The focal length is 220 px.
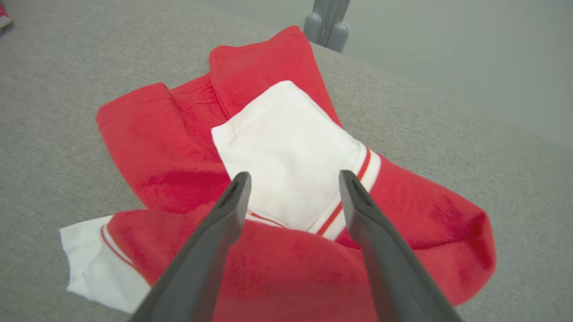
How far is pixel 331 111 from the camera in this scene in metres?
0.22

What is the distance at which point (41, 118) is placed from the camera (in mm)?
186

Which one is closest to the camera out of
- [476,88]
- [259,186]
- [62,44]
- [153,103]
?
[259,186]

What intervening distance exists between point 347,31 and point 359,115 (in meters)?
0.38

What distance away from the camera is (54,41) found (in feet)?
0.73

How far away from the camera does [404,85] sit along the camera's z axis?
0.921 feet

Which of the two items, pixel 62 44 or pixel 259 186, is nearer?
pixel 259 186

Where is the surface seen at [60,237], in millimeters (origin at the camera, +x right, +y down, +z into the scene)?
(-168, 57, 156)

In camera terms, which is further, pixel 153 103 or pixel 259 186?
pixel 153 103

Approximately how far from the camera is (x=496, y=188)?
0.753 ft

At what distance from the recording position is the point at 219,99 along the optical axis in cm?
19.7

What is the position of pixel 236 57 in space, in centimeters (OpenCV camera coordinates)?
(-5.1, -10.5, 22.4)

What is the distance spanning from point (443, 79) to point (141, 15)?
608mm

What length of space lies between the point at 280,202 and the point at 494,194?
23.7 cm

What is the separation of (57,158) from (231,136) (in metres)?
0.15

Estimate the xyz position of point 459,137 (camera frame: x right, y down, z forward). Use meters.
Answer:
(0.200, -0.026, 0.252)

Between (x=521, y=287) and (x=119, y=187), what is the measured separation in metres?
0.36

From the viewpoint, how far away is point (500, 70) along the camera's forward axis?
449 millimetres

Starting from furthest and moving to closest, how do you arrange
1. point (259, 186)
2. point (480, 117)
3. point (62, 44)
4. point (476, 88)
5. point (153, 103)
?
point (476, 88) > point (480, 117) > point (62, 44) > point (153, 103) > point (259, 186)

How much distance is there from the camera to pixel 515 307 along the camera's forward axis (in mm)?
183

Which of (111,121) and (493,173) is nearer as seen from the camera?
(111,121)

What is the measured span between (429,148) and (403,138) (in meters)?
0.03

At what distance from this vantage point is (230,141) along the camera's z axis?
167mm
